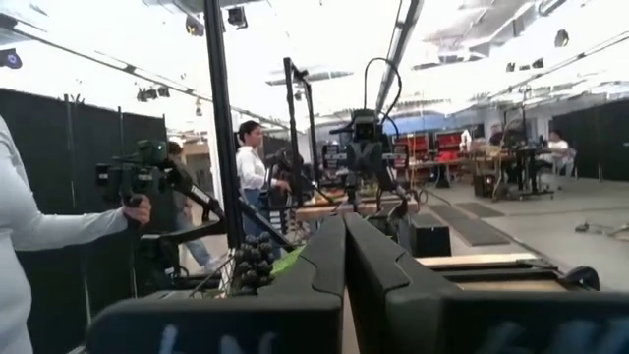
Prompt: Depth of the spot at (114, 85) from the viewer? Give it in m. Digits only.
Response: 2.883

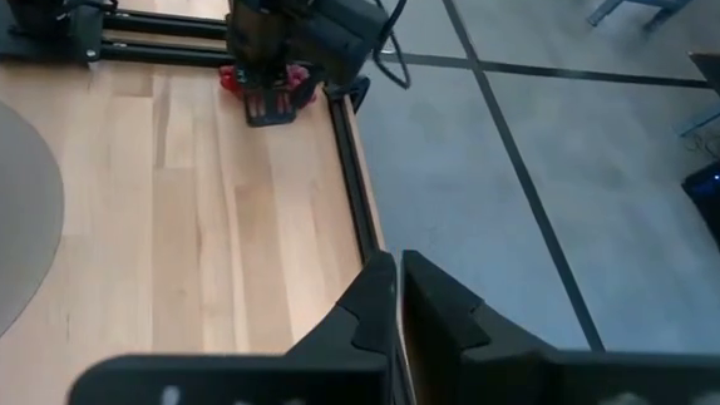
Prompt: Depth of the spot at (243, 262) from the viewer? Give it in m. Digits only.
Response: 0.470

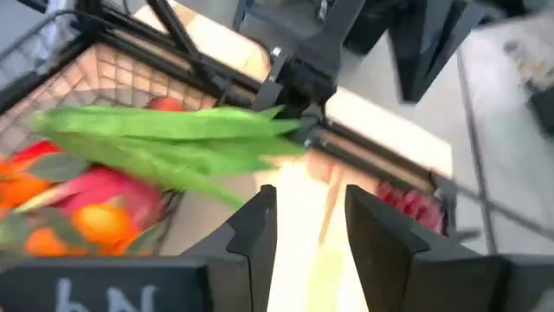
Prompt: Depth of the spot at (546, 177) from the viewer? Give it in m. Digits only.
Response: 2.424

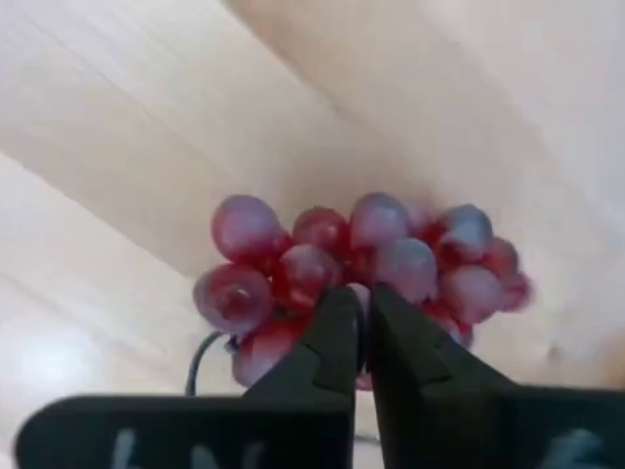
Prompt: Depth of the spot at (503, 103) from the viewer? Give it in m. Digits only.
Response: 0.153

